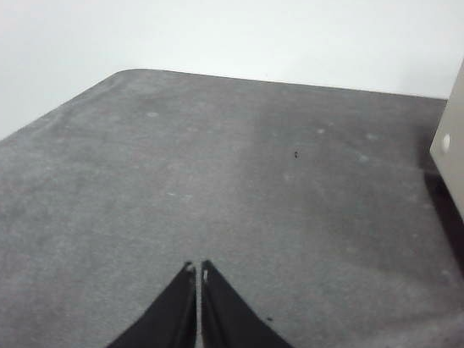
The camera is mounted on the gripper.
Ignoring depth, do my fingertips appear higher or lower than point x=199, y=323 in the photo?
higher

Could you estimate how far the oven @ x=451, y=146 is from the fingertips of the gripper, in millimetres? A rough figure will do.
331 mm

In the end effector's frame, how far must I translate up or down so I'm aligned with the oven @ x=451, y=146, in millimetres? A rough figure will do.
down: 24 mm

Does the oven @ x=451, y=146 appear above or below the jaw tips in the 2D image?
above

